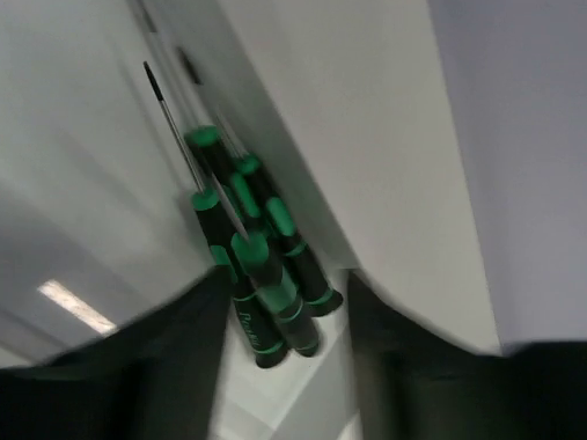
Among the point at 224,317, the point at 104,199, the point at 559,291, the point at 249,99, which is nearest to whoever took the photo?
the point at 224,317

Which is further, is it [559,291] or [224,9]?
[559,291]

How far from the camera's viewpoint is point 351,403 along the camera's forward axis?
246mm

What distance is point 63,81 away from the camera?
0.131 m

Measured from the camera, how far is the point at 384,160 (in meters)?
0.269

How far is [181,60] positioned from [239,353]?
0.434ft

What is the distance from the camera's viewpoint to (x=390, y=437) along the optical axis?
0.060 metres

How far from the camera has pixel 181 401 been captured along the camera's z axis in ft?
0.268

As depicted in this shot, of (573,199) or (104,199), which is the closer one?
(104,199)

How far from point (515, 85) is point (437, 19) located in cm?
7.1

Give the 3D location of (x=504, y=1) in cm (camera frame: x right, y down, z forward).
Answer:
(12.3, -12.7, 25.9)

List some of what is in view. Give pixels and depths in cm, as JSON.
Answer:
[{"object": "screwdrivers", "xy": [256, 283], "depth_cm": 16.9}]

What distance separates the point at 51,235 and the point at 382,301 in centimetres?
10.2

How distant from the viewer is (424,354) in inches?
2.96

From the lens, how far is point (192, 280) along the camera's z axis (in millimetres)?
184

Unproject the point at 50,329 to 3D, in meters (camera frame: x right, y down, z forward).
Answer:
(-0.078, 0.035, 0.146)

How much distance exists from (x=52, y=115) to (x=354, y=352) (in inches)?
4.22

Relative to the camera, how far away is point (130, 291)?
164 mm
